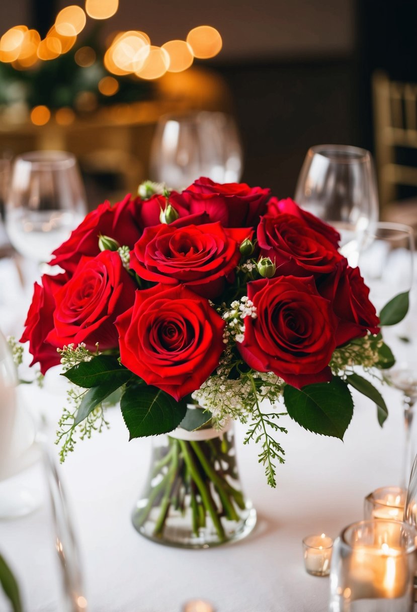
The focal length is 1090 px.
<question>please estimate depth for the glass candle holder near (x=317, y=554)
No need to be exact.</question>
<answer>approx. 32in</answer>
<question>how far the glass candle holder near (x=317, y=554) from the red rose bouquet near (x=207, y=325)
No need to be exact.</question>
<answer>approx. 8in</answer>
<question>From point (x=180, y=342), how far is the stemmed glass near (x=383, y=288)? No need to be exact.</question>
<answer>approx. 12in</answer>
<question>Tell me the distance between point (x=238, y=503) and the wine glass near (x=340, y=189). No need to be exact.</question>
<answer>approx. 16in</answer>
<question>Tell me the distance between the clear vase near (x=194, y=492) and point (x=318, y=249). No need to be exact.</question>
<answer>approx. 8in</answer>
